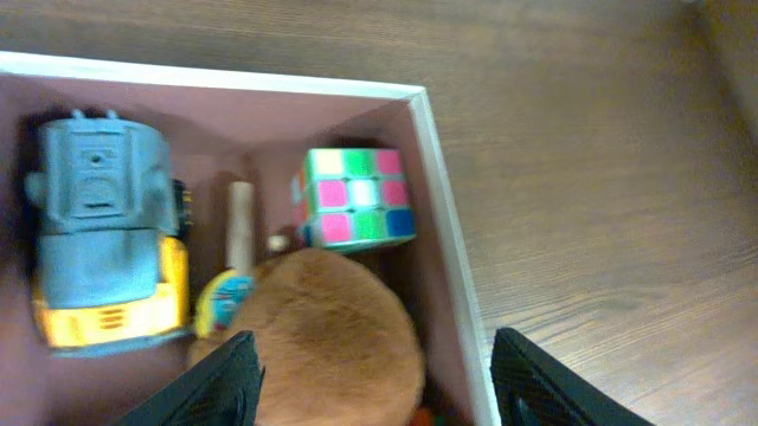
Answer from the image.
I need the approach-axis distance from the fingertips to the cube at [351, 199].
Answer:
12.7 cm
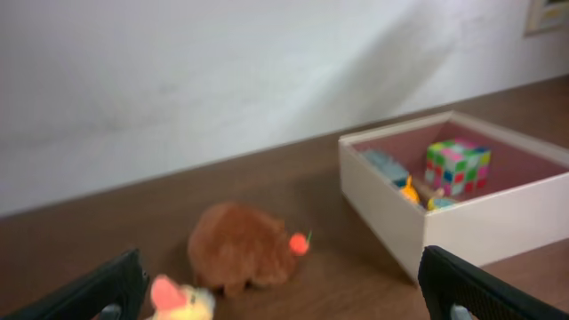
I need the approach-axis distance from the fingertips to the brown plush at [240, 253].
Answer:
14.5 cm
